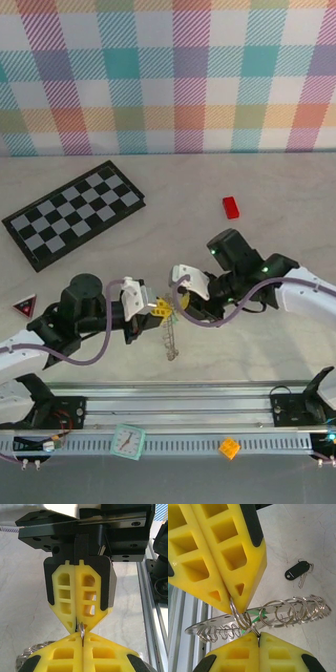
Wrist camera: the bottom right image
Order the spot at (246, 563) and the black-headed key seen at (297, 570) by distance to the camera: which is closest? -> Pretty sure it's the spot at (246, 563).
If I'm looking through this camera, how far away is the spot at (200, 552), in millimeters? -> Its depth is about 62 mm.
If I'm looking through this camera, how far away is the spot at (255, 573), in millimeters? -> It's about 66 mm away.
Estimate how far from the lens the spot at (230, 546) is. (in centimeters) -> Its depth is about 6.2 cm.
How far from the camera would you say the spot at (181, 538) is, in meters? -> Roughly 0.062 m.
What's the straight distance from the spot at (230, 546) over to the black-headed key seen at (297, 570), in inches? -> I'd say 8.2 in.
